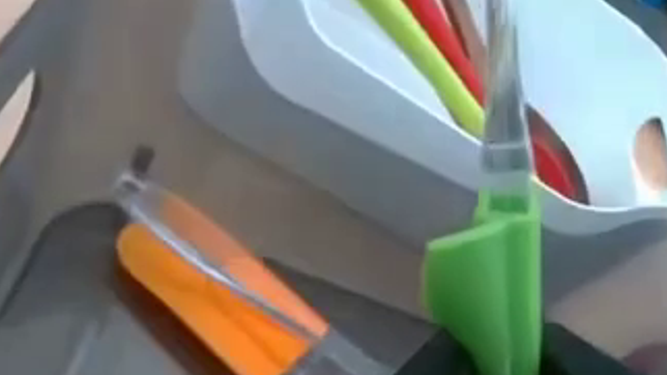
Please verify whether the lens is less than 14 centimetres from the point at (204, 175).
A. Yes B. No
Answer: B
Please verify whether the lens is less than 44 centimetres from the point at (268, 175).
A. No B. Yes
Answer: B
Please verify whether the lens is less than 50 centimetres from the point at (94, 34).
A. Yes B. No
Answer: A
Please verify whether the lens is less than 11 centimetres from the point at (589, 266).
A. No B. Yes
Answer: A
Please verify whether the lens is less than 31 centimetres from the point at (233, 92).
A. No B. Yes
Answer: B
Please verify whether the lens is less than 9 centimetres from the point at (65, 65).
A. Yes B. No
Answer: B
